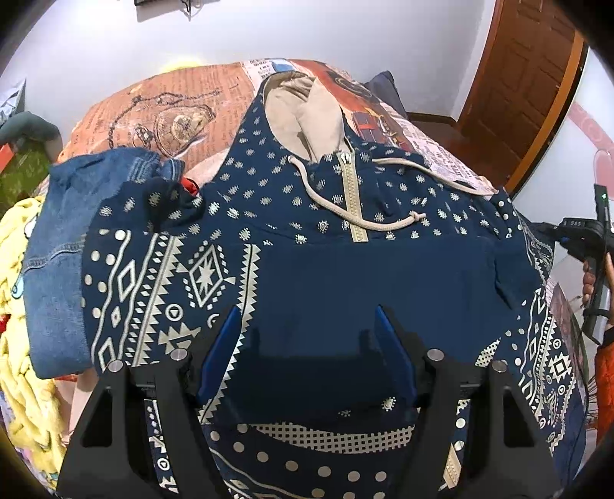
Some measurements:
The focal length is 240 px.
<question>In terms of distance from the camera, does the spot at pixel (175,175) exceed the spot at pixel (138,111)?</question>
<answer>no</answer>
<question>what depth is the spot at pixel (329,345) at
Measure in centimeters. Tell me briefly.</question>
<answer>Around 15.4 cm.</answer>
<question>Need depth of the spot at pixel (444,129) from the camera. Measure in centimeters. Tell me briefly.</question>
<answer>Looks like 155.6 cm.</answer>
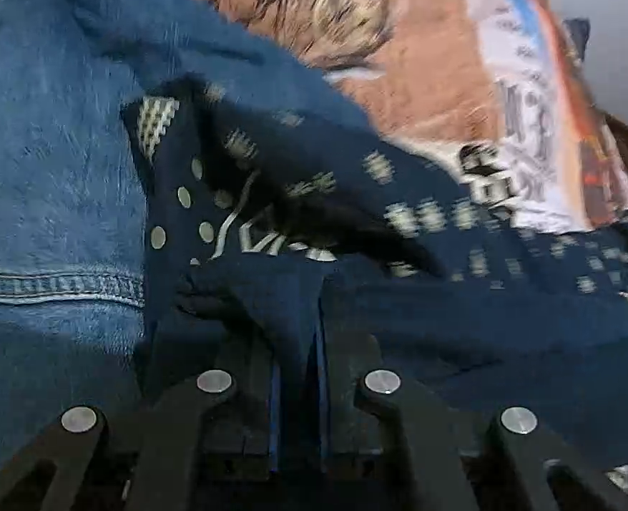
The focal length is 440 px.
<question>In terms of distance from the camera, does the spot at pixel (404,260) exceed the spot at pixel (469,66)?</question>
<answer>no</answer>
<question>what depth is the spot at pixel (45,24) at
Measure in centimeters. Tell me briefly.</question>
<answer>Around 13.4 cm.</answer>
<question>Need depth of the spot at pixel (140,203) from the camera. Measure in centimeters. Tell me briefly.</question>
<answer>Looks like 14.9 cm.</answer>
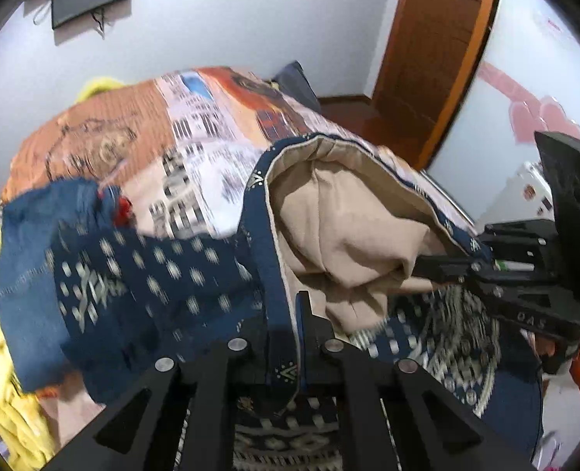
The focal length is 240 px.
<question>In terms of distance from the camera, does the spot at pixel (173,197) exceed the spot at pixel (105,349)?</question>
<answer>yes</answer>
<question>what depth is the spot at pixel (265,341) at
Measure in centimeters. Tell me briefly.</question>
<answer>Around 8.0 cm.</answer>
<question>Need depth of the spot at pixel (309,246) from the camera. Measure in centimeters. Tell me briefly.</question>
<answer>Looks like 14.5 cm.</answer>
